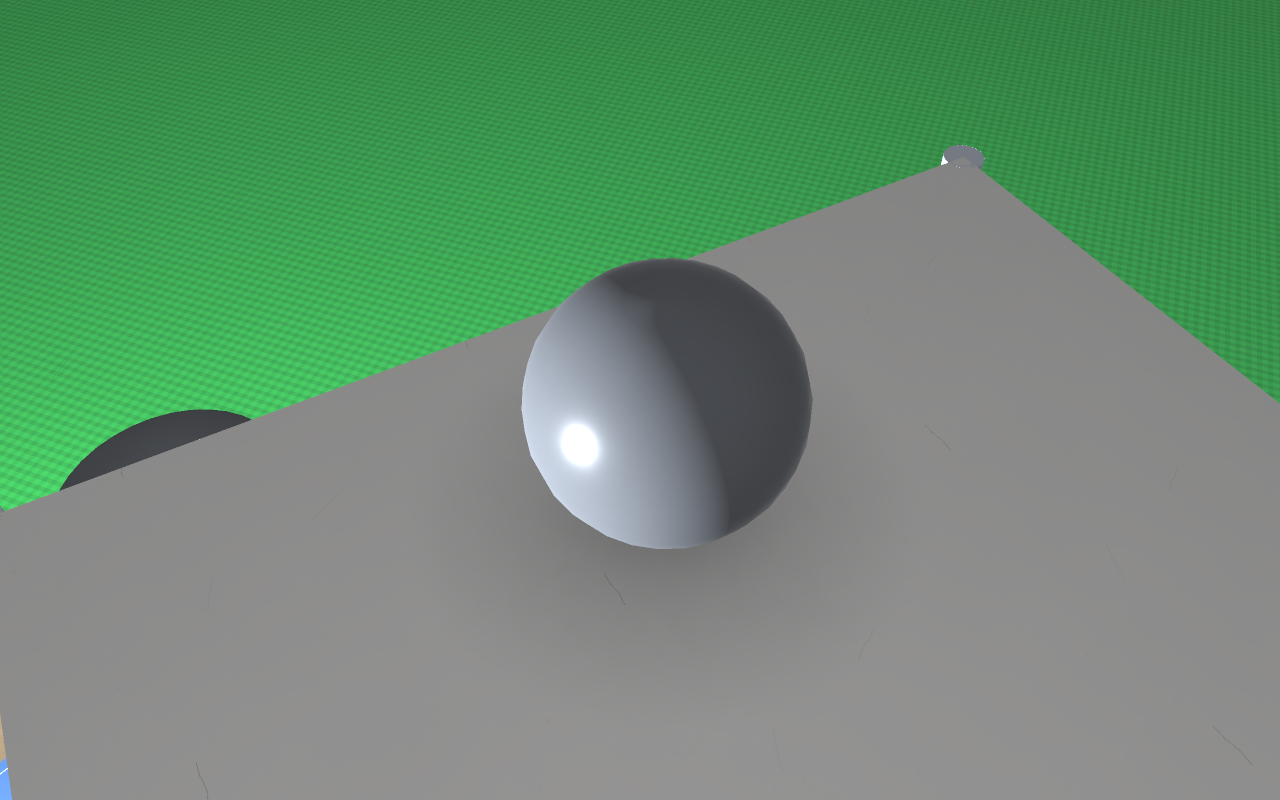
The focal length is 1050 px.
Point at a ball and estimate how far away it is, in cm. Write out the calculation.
Position in the image: (667, 403)
Edge pixels: (547, 323), (787, 483)
Span in the image = √((787 − 547)² + (483 − 323)²) = 288 px
Real span ≈ 6.3 cm
Distance from the camera = focal length × real span / span in the image = 1050 × 6.3 / 288 = 23.0 cm
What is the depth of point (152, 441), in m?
0.976
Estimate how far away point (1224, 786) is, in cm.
21.5
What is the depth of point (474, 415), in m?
0.285
